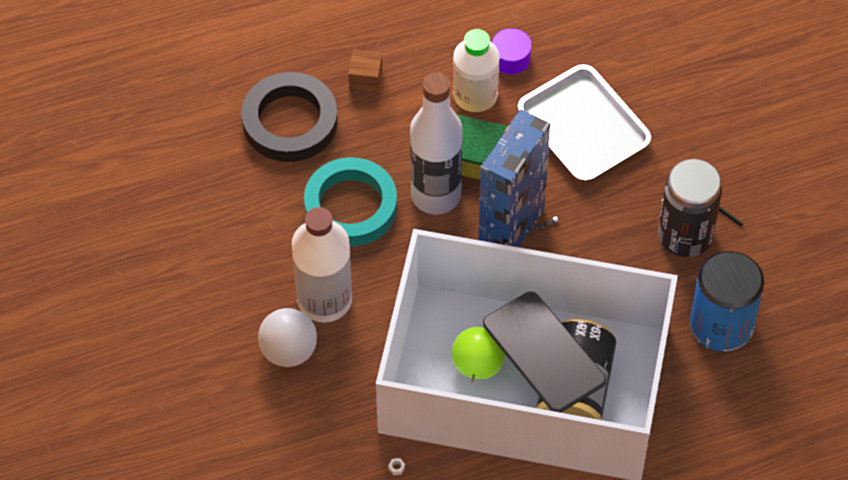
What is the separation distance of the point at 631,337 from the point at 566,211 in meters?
0.186

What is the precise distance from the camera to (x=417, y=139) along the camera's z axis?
9.224 feet

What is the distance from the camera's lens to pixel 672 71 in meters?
3.033

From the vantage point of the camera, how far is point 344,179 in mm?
2950

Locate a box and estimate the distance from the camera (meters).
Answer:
(514, 181), 2.743 meters

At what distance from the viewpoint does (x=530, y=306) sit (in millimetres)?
2779

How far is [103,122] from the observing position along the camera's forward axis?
2.997m

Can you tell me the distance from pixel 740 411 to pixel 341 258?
485mm

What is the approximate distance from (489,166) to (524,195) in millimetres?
88

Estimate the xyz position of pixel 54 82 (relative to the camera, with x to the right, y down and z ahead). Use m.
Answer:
(-0.454, -0.193, 3.027)

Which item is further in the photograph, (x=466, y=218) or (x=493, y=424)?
(x=466, y=218)

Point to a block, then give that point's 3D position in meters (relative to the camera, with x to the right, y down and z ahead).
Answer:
[365,71], at (-0.071, -0.204, 2.990)

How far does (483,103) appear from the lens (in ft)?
9.809

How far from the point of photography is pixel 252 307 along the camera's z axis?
286.4 cm

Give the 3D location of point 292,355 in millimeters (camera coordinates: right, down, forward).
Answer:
(-148, 130, 2779)

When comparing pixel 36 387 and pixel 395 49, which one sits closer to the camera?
pixel 36 387

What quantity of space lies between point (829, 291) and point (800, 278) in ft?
0.121

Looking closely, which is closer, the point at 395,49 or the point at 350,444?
the point at 350,444

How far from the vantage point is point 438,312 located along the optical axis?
9.372 feet
